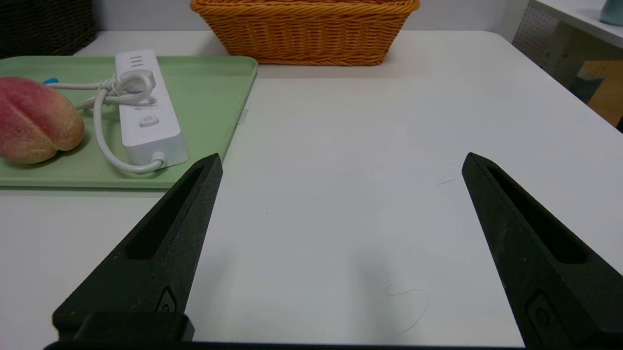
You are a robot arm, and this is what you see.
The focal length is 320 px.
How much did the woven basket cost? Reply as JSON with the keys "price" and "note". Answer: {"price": null, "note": "The photo can't show what the basket cost."}
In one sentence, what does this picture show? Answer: Between two dark gripper fingers is a white tabletop with a green tray holding a peach and a white power strip, and an orange-brown woven basket stands behind.
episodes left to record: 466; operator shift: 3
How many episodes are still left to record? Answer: 466 episodes
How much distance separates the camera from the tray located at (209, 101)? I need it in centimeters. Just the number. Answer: 37.5
